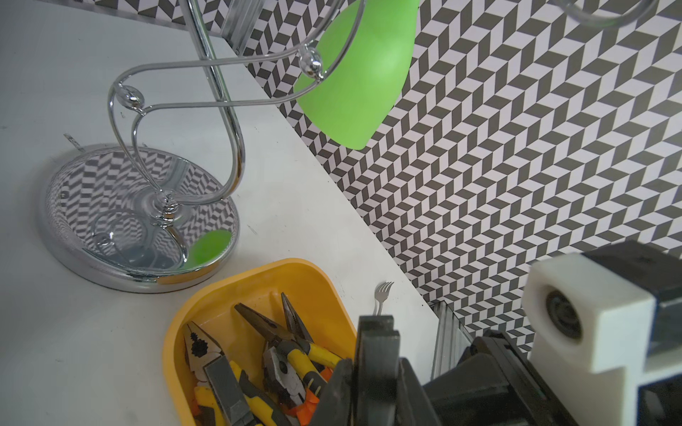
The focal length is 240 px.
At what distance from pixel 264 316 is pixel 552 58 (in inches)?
20.75

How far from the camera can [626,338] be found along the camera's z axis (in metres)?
0.077

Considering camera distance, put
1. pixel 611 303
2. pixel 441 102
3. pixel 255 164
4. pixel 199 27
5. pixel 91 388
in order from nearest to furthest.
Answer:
pixel 611 303 → pixel 199 27 → pixel 91 388 → pixel 255 164 → pixel 441 102

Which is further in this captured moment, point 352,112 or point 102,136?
point 102,136

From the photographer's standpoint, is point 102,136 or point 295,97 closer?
point 295,97

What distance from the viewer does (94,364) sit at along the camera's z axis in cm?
17.9

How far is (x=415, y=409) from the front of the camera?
0.064 metres

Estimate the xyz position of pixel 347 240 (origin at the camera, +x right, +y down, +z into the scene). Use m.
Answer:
(-0.023, 0.023, 0.457)

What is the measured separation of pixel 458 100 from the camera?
0.429 metres

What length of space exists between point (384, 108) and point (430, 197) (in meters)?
0.352

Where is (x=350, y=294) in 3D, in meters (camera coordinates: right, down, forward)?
(-0.017, 0.106, 0.402)

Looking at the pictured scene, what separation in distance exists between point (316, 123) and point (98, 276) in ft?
0.708

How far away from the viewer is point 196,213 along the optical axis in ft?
0.836

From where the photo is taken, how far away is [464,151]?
465 mm

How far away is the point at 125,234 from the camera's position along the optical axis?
8.24 inches

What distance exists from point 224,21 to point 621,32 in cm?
64.1

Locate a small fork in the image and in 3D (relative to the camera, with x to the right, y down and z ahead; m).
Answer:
(381, 295), at (0.040, 0.117, 0.440)

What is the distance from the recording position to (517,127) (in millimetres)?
419
